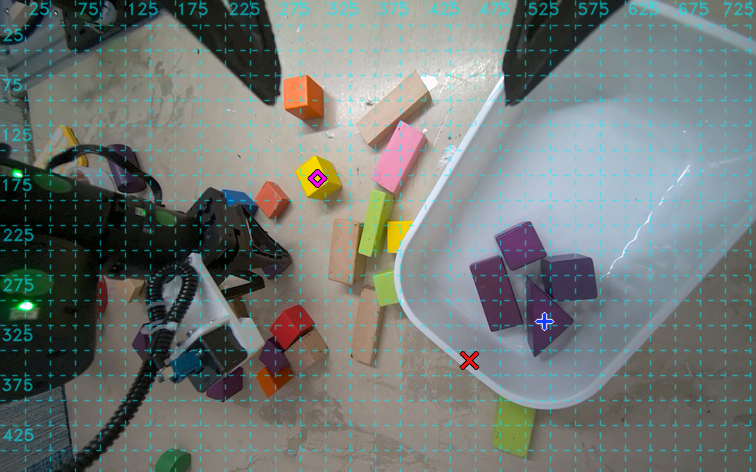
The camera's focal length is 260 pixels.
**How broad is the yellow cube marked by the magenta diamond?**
38mm, roughly.

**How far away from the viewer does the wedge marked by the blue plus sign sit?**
The depth is 209mm.

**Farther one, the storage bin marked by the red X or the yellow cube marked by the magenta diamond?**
I think the yellow cube.

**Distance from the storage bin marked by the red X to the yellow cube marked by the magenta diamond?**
roughly 207mm

